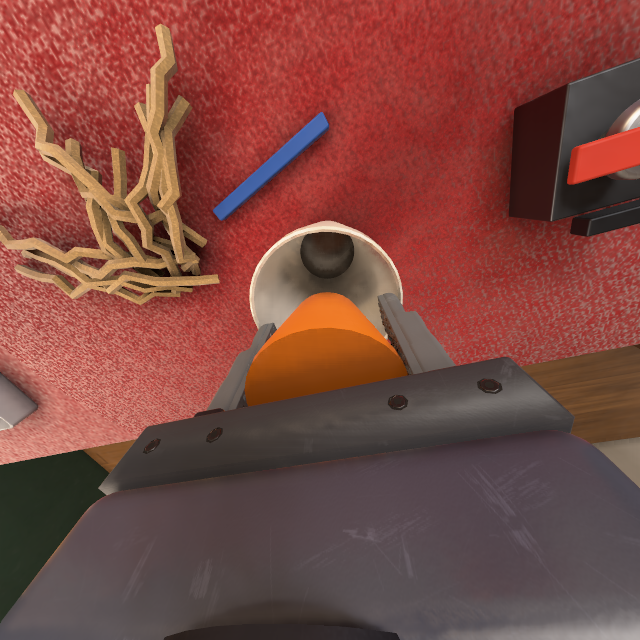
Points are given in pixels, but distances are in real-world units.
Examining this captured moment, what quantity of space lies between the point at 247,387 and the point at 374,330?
0.06 meters

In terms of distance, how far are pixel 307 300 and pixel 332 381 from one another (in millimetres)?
56

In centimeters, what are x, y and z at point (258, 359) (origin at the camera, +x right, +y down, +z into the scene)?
(-2.3, 1.5, 9.0)

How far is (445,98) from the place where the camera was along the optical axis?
0.745 ft

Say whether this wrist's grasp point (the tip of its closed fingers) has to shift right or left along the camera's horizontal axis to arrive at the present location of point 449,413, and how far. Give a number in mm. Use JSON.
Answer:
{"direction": "right", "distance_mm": 23}

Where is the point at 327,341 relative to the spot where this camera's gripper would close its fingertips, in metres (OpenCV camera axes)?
(-0.002, 0.006, -0.070)

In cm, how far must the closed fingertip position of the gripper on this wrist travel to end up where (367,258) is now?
9.6

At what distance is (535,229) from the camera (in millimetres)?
277

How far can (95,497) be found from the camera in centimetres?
177.1

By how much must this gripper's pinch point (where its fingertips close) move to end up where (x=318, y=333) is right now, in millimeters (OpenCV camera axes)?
(-6, 3, -72)

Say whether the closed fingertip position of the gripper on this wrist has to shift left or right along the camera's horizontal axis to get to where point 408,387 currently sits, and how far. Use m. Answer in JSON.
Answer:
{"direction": "right", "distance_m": 0.018}

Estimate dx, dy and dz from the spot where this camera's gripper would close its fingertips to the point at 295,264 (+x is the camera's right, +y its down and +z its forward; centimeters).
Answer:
(-3.3, -6.4, 11.3)

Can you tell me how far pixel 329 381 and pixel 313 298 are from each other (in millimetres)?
55

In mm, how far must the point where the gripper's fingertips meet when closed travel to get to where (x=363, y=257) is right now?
114

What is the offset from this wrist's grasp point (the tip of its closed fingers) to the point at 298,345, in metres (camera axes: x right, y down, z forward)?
(-0.013, 0.008, -0.069)

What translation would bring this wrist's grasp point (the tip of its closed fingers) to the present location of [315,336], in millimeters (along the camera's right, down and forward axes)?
(-7, 4, -71)

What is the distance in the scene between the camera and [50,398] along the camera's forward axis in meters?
0.44

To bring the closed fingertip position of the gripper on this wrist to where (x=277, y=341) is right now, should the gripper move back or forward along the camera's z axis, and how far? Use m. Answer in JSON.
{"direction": "back", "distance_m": 0.070}

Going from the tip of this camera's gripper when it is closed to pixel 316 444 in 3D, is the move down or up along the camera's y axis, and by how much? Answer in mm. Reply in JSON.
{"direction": "down", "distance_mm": 27}

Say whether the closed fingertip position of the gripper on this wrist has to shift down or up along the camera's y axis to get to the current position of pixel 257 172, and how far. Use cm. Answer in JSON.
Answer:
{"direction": "up", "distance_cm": 15.5}
